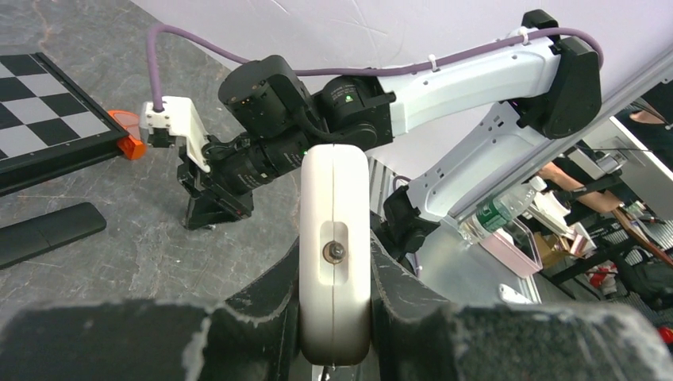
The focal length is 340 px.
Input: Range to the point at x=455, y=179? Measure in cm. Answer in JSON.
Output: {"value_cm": 48.1}
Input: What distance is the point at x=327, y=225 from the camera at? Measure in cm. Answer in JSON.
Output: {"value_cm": 8.6}
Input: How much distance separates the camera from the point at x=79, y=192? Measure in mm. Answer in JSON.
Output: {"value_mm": 397}
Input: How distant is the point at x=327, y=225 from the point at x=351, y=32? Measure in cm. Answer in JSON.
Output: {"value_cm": 70.0}
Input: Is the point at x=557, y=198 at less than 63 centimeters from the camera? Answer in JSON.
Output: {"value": false}
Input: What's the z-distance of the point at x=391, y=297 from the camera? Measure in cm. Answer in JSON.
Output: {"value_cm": 7.7}
